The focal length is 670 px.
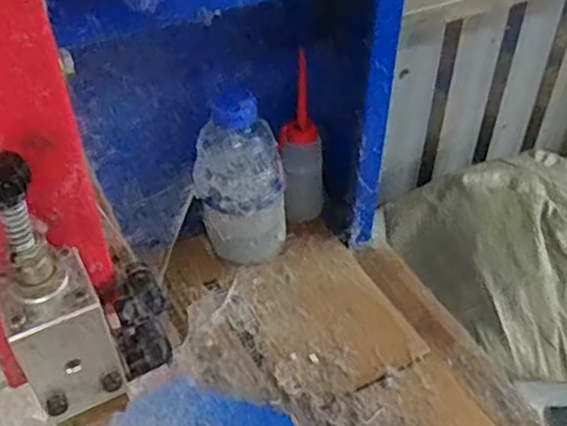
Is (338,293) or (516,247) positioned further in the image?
(516,247)

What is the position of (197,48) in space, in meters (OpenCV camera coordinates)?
(-0.077, -0.147, 0.599)

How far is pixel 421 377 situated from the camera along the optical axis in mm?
588

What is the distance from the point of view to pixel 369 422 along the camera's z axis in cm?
55.5

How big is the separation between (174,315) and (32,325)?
39.8 cm

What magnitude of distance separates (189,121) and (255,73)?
78 mm

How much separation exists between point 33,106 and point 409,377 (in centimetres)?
45.0

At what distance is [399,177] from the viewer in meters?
0.923

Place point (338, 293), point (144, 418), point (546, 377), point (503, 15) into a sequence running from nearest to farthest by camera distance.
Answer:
1. point (144, 418)
2. point (338, 293)
3. point (546, 377)
4. point (503, 15)

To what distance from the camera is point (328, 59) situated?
66.3 centimetres

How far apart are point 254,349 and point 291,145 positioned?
21.0 centimetres

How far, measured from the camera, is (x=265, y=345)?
0.612 m

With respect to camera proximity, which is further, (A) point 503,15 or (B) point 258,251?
(A) point 503,15

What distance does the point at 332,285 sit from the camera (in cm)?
66.6

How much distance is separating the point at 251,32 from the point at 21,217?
16.96 inches

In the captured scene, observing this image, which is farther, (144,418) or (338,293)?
(338,293)

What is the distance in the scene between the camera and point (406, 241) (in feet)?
2.695

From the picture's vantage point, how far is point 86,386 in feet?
0.908

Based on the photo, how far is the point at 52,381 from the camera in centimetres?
26.6

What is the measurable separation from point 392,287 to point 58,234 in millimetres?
451

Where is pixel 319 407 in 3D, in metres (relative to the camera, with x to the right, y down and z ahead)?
(0.030, 0.165, 0.565)

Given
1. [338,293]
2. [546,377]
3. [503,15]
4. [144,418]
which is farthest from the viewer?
[503,15]

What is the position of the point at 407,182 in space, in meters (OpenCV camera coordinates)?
(0.172, -0.043, 0.922)
